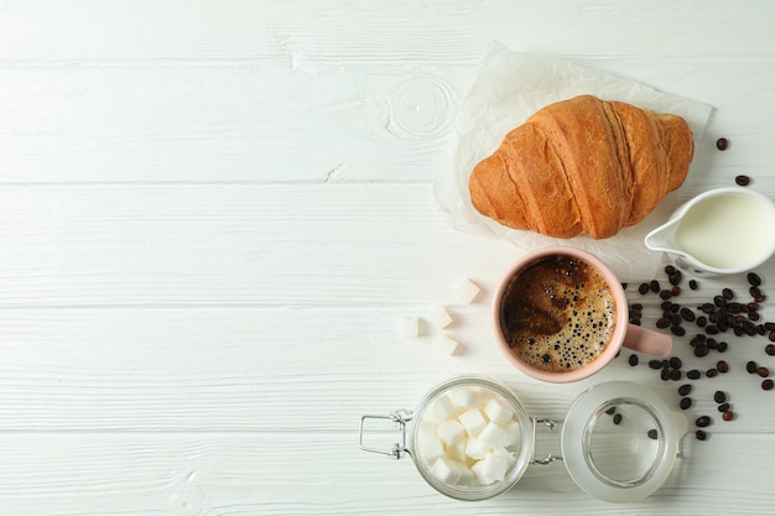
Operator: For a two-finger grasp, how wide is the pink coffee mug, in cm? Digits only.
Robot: 8.5
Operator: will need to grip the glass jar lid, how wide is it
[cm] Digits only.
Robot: 8.4
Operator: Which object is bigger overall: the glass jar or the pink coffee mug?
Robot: glass jar
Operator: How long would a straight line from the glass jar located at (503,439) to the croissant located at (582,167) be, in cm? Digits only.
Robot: 19.2
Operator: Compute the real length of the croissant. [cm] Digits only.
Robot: 15.2
